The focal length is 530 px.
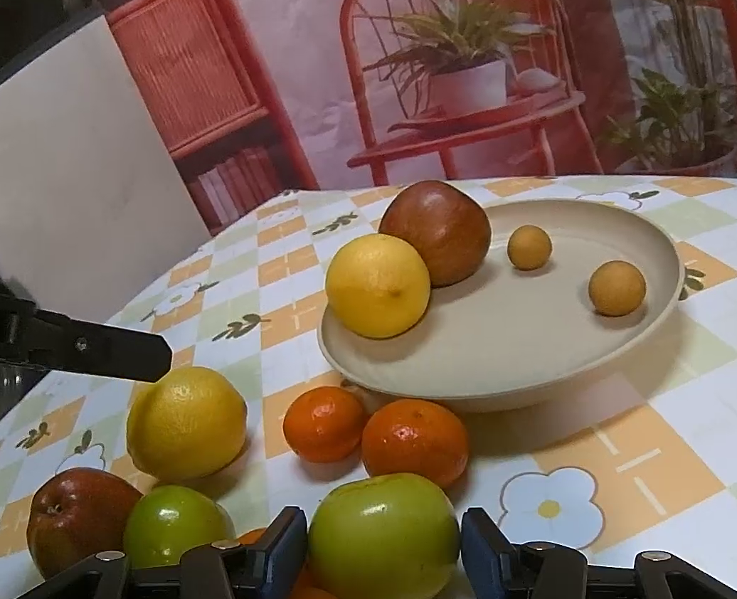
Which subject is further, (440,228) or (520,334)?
(440,228)

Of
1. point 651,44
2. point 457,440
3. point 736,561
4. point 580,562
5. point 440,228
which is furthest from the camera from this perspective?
point 651,44

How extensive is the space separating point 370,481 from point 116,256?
125.7cm

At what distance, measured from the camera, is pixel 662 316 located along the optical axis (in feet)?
0.64

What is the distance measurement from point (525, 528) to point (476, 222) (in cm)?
17.9

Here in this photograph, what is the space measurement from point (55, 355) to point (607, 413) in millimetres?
208

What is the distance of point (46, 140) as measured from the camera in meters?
1.07

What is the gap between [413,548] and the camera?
120 mm

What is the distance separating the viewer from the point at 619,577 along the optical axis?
0.257 ft

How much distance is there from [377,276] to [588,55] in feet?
2.80

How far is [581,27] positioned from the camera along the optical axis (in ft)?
2.76

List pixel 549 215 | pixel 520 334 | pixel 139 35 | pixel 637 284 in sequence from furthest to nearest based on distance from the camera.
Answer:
pixel 139 35, pixel 549 215, pixel 520 334, pixel 637 284

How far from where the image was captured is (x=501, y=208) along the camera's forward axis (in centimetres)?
34.9

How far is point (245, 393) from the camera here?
1.011 feet

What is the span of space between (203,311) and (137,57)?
23.18 inches

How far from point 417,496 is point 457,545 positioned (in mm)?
18

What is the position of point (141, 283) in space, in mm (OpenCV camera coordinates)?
(-565, -57, 1253)

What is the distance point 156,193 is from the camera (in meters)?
1.17

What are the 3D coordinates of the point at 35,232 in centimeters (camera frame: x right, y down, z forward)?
(-83.4, -20.5, 115.0)

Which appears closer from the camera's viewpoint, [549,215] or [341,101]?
[549,215]

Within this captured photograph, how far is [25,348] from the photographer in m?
0.14

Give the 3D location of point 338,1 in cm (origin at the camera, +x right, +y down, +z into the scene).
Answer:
(-5.1, -50.3, 78.6)

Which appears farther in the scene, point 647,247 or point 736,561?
point 647,247
